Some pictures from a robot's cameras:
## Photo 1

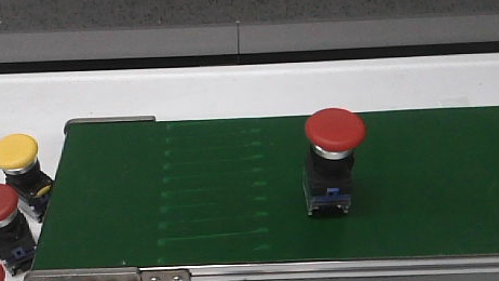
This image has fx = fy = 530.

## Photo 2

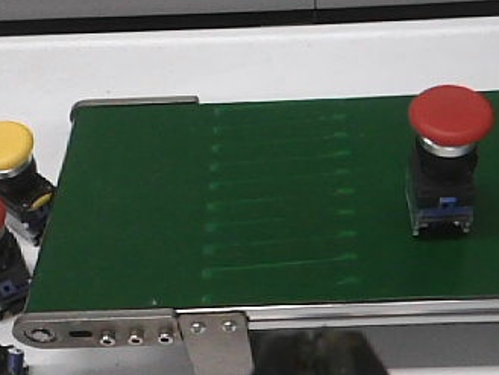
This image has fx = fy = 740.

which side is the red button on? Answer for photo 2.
Right

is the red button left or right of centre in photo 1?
Right

